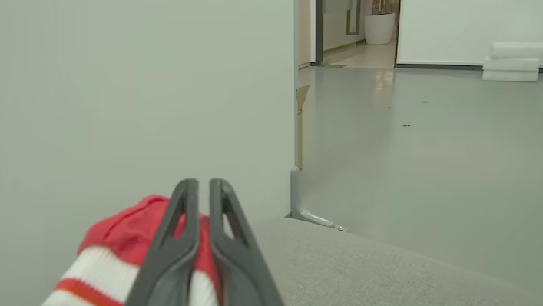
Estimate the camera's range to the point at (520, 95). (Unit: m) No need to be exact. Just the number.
3.1
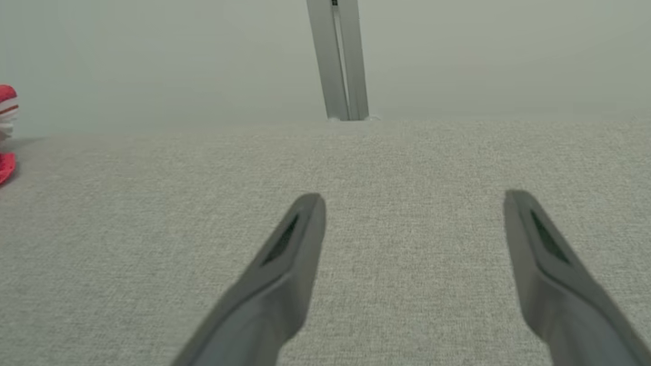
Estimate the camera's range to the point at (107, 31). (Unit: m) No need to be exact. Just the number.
0.8
